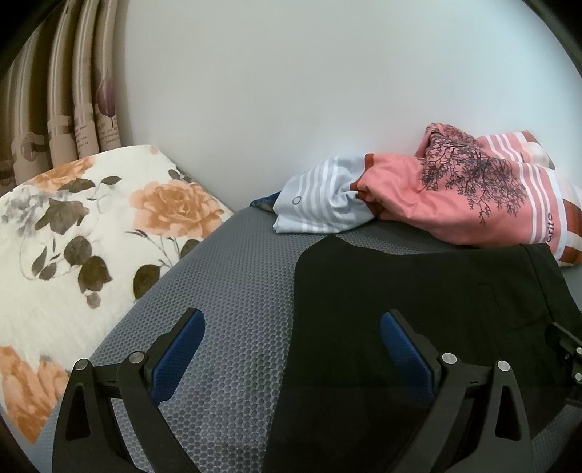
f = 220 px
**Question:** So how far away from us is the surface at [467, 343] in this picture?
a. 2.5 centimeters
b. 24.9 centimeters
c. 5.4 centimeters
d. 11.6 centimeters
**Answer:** d

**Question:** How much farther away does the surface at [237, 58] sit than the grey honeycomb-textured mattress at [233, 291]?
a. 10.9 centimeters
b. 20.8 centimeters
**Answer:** a

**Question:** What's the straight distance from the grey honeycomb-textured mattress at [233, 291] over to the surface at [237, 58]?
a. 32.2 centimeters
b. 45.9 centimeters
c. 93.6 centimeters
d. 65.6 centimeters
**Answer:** b

